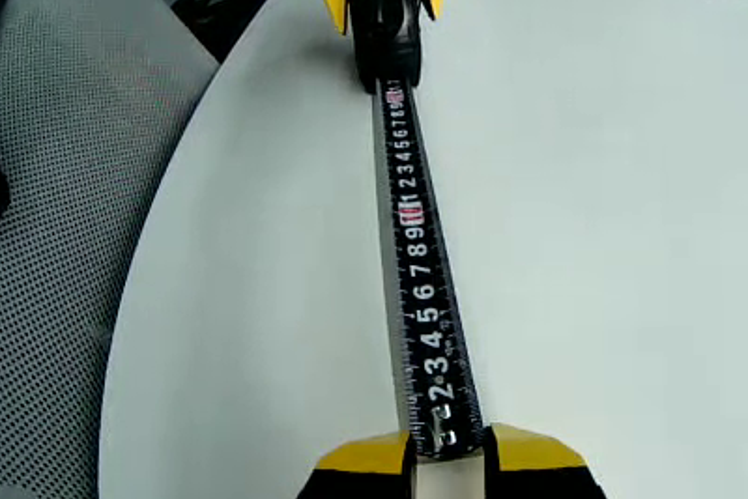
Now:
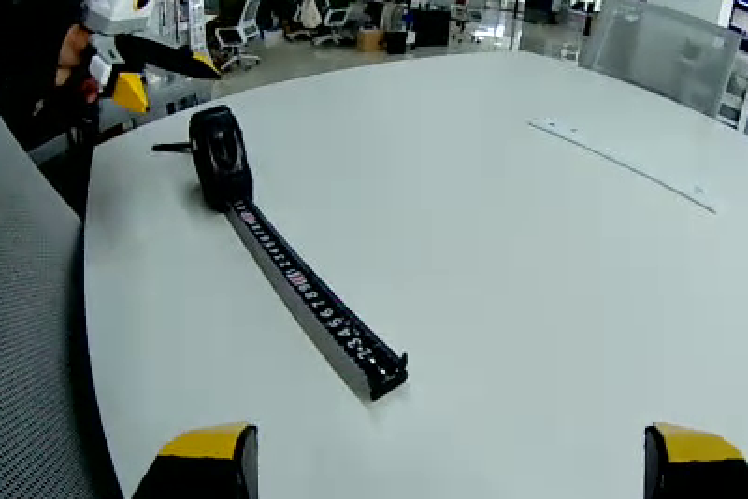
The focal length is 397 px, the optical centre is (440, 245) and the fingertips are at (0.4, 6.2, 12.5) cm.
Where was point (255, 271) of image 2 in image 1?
[370, 182]
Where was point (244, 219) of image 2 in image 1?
[387, 107]
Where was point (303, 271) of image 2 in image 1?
[426, 204]
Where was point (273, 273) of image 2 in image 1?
[384, 195]
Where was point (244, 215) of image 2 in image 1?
[391, 102]
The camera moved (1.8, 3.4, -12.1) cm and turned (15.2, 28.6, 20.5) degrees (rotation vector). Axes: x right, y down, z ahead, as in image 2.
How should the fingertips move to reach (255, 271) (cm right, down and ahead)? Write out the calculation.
Same point in image 1: (370, 182)
Lens distortion: too large to triangulate
Estimated depth ≈ 27.3 cm
Right of the camera ≈ -13.8 cm
Down from the camera ≈ 2.0 cm
From the fingertips = (right, down, depth) - fingertips = (-13.8, 2.0, 27.3) - (0.4, 6.2, 12.5) = (-14.2, -4.2, 14.8) cm
Would closing now pinch that exact spot? no
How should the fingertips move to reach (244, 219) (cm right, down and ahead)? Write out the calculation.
Same point in image 1: (387, 107)
Lens distortion: too large to triangulate
Estimated depth ≈ 30.5 cm
Right of the camera ≈ -16.6 cm
Down from the camera ≈ -2.2 cm
From the fingertips = (right, down, depth) - fingertips = (-16.6, -2.2, 30.5) - (0.4, 6.2, 12.5) = (-17.0, -8.4, 18.0) cm
Would closing now pinch that exact spot? no
